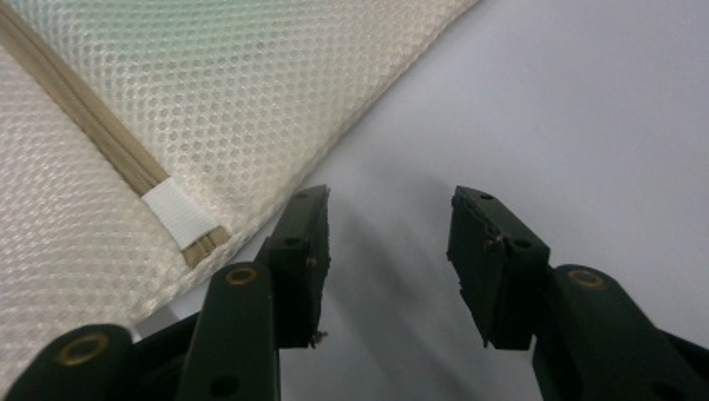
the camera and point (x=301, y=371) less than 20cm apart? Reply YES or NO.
YES

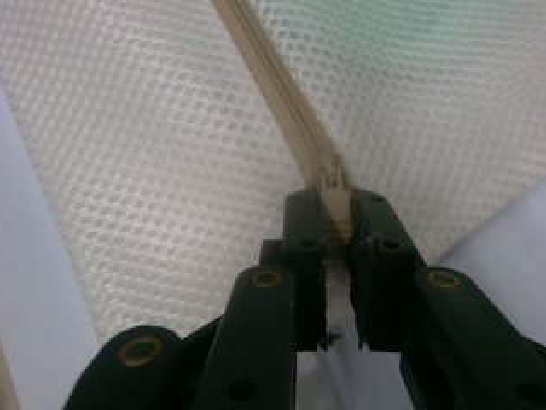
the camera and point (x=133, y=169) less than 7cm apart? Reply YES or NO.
NO

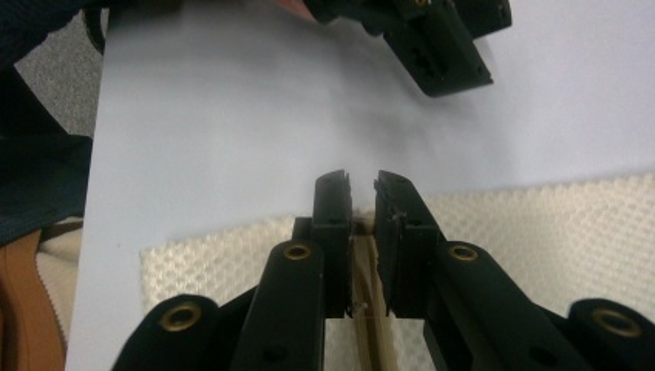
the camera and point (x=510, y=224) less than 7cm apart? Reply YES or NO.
NO

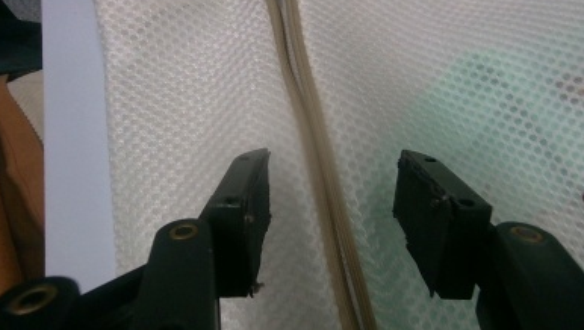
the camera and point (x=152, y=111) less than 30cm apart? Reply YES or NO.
YES

